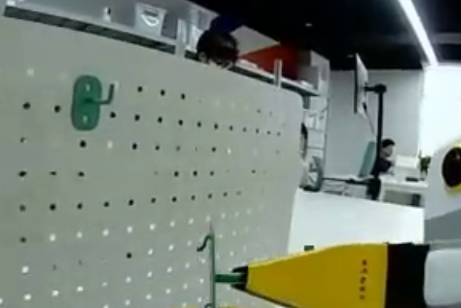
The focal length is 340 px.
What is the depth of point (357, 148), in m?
4.75
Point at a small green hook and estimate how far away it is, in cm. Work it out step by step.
Location: (92, 101)
Endpoints: (75, 127), (99, 79)
Size in pixels = √((99 - 75)² + (127 - 79)²) = 54 px
Real size ≈ 4.4 cm
Distance = focal length · real size / size in pixels = 340 · 4.4 / 54 = 27.7 cm
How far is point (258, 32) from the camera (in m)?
4.37
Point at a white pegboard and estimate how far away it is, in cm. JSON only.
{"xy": [5, 223], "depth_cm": 22.2}
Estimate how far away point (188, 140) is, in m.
0.35
